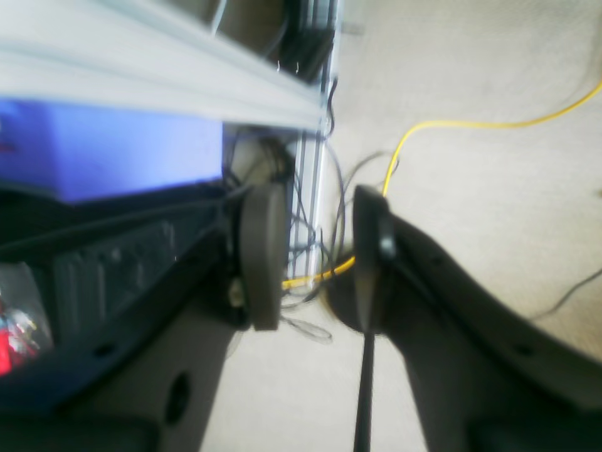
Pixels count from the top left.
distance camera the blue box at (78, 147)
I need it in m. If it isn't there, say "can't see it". 0.159 m
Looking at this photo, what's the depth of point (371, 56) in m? 0.743 m
